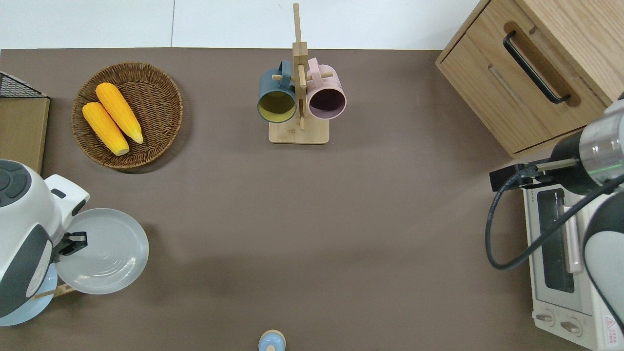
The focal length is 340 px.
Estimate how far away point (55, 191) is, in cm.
52.4
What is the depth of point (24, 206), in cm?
38.6
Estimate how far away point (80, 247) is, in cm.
62.2
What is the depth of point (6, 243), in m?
0.38
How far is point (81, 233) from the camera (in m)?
0.62
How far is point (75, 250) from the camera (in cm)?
62.5
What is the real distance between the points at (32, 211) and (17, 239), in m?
0.03
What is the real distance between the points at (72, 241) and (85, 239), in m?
0.02
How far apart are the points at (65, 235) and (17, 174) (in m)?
0.22
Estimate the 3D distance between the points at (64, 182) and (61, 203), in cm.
4.1
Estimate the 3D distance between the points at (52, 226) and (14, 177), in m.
0.12
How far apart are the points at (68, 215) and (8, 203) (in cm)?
15.2
